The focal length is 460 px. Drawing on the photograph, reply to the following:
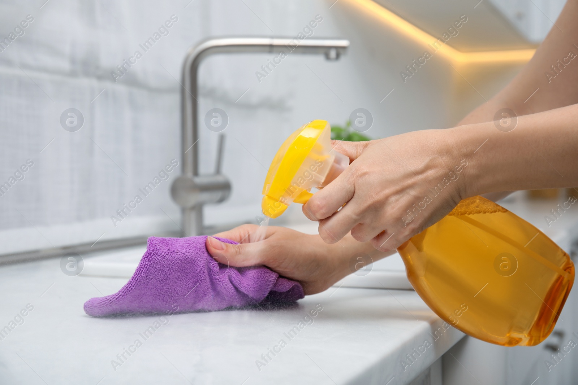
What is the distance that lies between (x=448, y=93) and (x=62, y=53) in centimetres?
195

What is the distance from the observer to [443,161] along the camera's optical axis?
15.2 inches

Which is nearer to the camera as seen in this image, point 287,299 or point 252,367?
point 252,367

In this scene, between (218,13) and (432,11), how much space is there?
92 cm

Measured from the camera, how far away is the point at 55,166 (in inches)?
27.6

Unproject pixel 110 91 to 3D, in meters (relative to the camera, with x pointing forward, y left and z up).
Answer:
(0.80, 0.31, 0.17)

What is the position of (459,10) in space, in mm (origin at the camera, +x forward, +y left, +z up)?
(1602, -589, 630)

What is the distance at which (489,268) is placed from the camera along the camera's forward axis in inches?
16.4

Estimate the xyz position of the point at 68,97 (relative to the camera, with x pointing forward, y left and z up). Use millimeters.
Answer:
(722, 343, 148)

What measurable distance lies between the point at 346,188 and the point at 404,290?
0.22 metres

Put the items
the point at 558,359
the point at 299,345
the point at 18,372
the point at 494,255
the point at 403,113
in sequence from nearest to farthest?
the point at 18,372 < the point at 299,345 < the point at 494,255 < the point at 558,359 < the point at 403,113

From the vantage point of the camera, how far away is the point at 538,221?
1.17 metres

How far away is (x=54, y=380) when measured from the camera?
10.7 inches

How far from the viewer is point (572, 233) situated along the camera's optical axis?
3.17ft

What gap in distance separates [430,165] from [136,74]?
639mm

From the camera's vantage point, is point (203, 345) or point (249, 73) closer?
point (203, 345)

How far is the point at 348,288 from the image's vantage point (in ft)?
1.85

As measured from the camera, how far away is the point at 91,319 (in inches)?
15.8

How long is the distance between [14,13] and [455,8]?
1.40 meters

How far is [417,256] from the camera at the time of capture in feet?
1.43

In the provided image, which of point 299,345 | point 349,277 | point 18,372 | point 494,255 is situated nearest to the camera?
point 18,372

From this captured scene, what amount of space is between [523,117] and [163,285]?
1.12ft
